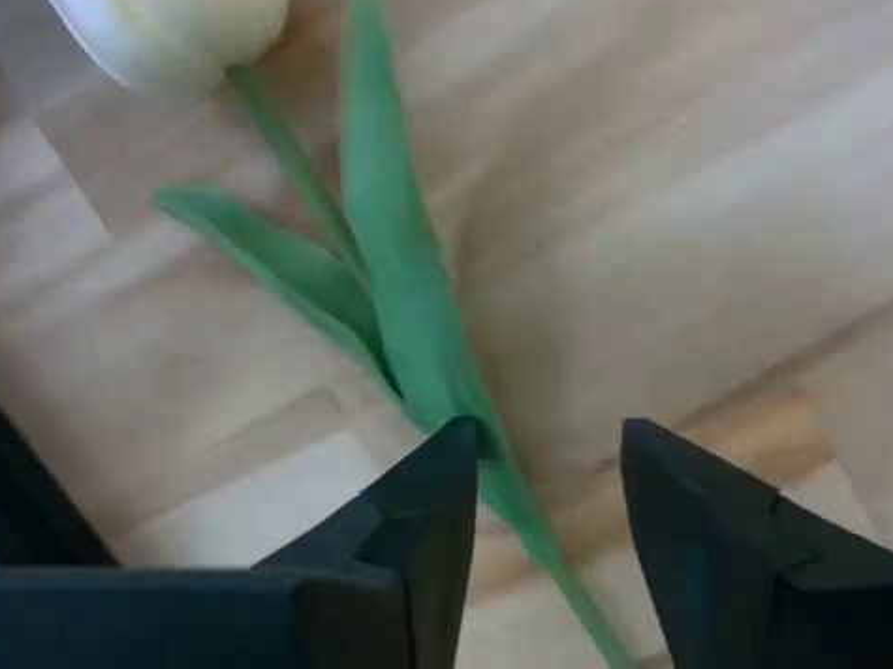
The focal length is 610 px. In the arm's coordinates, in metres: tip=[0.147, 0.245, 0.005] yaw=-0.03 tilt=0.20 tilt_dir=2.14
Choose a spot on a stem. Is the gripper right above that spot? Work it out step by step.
Stem: pixel (510, 500)
Where the gripper would land: (554, 418)
Offset right in the image ≈ -0.009 m
Offset up in the image ≈ -0.017 m
Image right, in the arm's axes = (cos(yaw), sin(yaw)) = (cos(-0.03), sin(-0.03)) = (1.000, -0.030)
Image up, in the arm's axes = (-sin(yaw), cos(yaw)) = (0.030, 1.000)
Move = offset right × image right + offset up × image up = -0.009 × (1.000, -0.030) + (-0.017) × (0.030, 1.000) = (-0.010, -0.017) m
Goal = tip + move = (0.147, 0.245) + (-0.010, -0.017) = (0.137, 0.228) m
Length of the move = √((-0.010)² + (-0.017)²) = 0.01972 m
Lined up (within 0.02 m)? 0.01972 < 0.02, so yes
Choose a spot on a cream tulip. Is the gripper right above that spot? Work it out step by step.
Cream tulip: pixel (173, 32)
Where the gripper would land: (554, 418)
Offset right in the image ≈ -0.056 m
Offset up in the image ≈ 0.067 m
Image right, in the arm's axes = (cos(yaw), sin(yaw)) = (cos(-0.03), sin(-0.03)) = (1.000, -0.030)
Image up, in the arm's axes = (-sin(yaw), cos(yaw)) = (0.030, 1.000)
Move = offset right × image right + offset up × image up = -0.056 × (1.000, -0.030) + 0.067 × (0.030, 1.000) = (-0.054, 0.069) m
Goal = tip + move = (0.147, 0.245) + (-0.054, 0.069) = (0.093, 0.314) m
Length of the move = √((-0.054)² + 0.069²) = 0.088 m
Lined up (within 0.02 m)? 0.088 ≥ 0.02, so no
